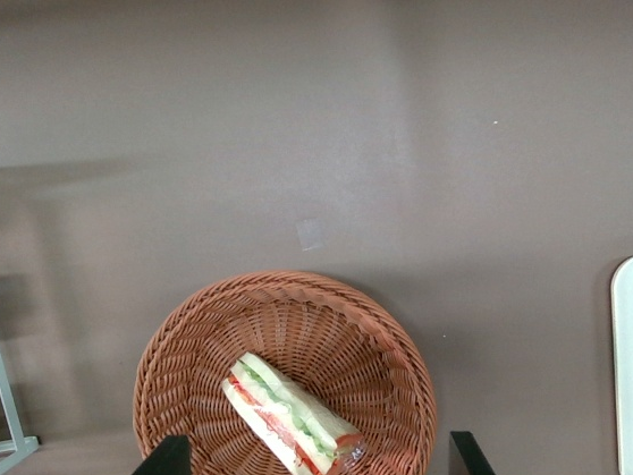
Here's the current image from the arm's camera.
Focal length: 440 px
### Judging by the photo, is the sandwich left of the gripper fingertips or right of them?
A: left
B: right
A

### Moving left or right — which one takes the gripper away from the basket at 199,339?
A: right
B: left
A

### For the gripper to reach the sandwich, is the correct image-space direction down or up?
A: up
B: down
B

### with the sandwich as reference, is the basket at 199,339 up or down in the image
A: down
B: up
B

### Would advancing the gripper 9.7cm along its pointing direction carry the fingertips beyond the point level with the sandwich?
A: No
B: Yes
A

